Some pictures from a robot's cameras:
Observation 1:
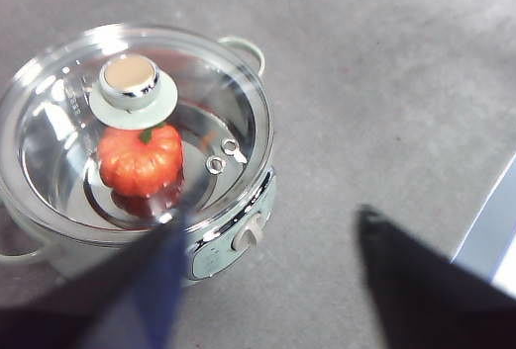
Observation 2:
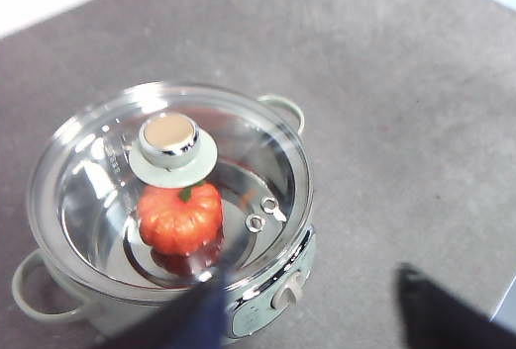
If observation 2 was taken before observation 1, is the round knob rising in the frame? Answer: yes
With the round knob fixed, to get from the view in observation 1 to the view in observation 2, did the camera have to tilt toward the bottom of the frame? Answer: no
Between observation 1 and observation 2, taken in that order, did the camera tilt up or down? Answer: up
